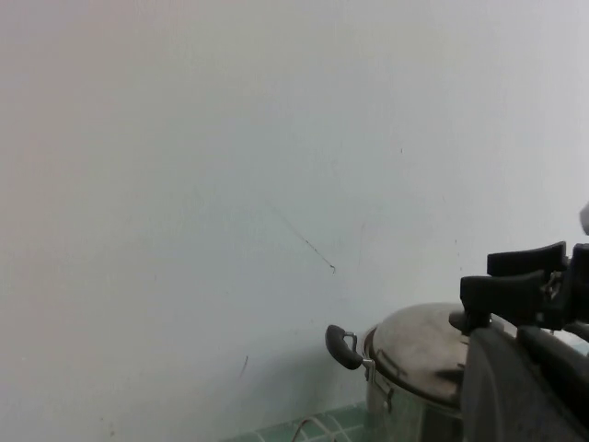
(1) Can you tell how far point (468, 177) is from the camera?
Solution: 70.7 centimeters
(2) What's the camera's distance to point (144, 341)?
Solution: 57.7 centimeters
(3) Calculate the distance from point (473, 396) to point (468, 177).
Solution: 63.7 centimeters
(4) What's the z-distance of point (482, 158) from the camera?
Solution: 70.9 centimeters
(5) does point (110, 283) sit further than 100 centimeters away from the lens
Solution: no
